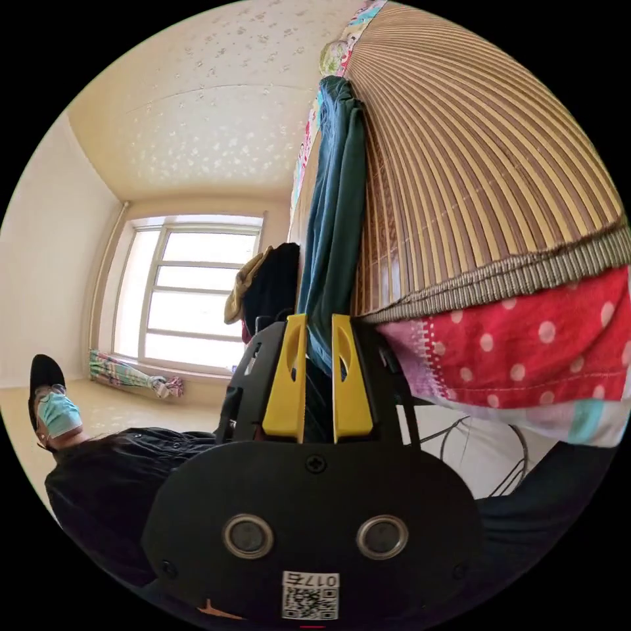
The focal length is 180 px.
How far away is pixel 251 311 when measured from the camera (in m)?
0.801
